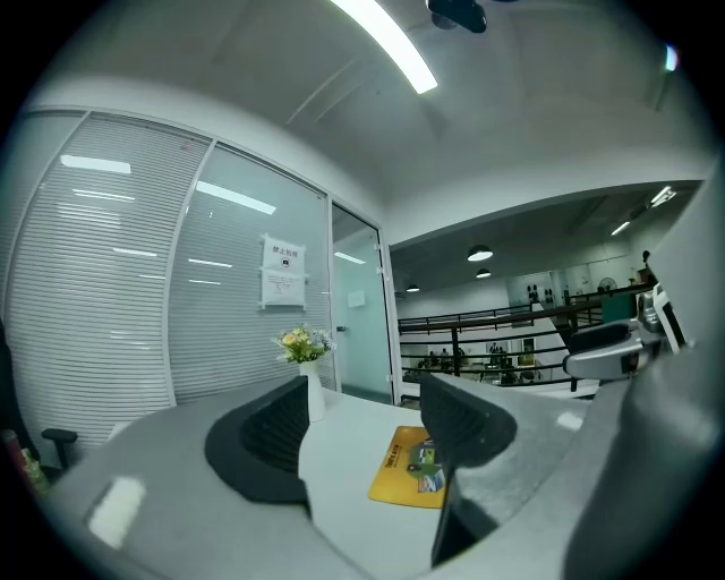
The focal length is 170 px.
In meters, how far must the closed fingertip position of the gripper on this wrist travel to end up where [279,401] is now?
0.066

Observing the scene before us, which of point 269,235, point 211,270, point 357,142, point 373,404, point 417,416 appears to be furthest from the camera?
point 357,142

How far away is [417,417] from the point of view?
1.660ft

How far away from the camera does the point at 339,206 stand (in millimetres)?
1669

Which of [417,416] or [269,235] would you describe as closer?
[417,416]

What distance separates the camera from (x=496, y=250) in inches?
167.80

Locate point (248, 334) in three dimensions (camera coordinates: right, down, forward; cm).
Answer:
(-66.6, 24.4, 85.8)

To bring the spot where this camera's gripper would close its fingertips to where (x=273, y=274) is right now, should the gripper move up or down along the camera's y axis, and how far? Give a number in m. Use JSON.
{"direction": "up", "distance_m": 0.168}

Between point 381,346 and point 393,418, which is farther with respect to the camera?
point 381,346

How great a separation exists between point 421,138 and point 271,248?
252.7 cm

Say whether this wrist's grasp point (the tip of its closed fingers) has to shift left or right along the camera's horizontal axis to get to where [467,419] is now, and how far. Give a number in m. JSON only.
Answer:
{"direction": "right", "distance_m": 0.029}

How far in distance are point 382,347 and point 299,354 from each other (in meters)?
1.680

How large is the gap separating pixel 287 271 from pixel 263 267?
0.544ft

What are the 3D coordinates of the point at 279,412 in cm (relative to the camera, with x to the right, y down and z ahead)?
(-3.7, 5.3, 6.1)

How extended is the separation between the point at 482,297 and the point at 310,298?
563.8cm

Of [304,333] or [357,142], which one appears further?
[357,142]

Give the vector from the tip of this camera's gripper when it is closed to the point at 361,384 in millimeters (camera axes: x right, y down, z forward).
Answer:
(-45, 1245, 2118)

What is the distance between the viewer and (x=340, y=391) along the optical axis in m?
1.286

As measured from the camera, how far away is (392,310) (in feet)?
6.921

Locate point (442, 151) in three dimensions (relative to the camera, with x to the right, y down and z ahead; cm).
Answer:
(107.6, -195.9, 184.5)

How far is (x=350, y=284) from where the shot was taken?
2449 millimetres

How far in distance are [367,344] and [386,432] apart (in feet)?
5.887

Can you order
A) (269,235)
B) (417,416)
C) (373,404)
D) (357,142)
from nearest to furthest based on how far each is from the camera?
(417,416), (373,404), (269,235), (357,142)

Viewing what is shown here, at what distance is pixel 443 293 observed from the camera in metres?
5.789

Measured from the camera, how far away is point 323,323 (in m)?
1.300

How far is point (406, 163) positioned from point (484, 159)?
1.126 m

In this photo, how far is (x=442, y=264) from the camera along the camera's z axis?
5.531m
